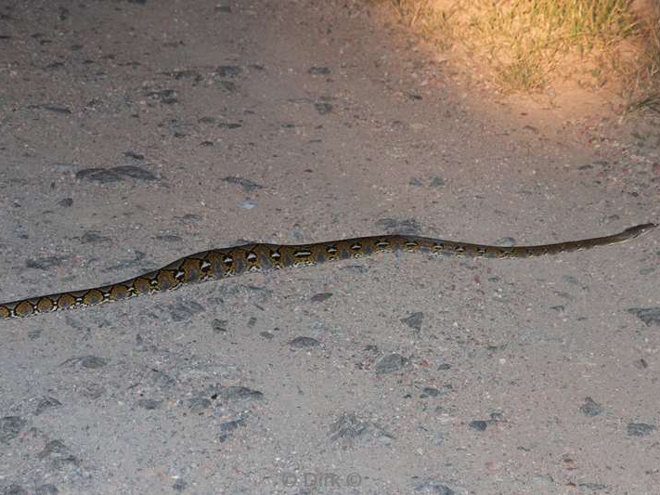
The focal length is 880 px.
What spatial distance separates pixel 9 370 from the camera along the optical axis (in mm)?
5192

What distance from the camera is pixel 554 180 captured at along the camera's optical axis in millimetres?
8051

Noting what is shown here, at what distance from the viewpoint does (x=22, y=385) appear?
5072 millimetres

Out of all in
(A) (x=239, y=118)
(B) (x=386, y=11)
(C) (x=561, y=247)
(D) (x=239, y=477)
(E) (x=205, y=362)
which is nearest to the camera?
(D) (x=239, y=477)

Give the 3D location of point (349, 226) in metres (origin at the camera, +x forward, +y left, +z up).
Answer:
(7.21, -0.16, 0.18)

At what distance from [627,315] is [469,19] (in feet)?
16.0

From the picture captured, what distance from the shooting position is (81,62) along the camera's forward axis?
9.30 m

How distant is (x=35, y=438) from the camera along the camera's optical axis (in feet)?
15.4

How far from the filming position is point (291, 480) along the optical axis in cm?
460

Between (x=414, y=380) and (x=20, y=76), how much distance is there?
5.64 metres

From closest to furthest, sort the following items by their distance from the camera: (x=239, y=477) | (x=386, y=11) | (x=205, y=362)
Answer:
(x=239, y=477)
(x=205, y=362)
(x=386, y=11)

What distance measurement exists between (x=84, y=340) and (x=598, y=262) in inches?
157

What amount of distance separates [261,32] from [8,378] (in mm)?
6172

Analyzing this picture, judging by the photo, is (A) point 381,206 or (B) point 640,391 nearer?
(B) point 640,391

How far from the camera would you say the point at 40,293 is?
19.5 ft

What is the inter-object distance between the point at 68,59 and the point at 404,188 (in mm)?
4037

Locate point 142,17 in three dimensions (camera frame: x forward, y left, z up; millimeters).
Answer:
(10331, 2216, 2721)

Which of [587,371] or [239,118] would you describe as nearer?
[587,371]

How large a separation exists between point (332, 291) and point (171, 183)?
1.98m

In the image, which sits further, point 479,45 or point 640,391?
point 479,45

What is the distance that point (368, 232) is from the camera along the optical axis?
7.17 m

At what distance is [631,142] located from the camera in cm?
852

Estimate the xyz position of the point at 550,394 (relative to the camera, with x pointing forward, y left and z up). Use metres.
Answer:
(5.45, -1.37, -0.91)
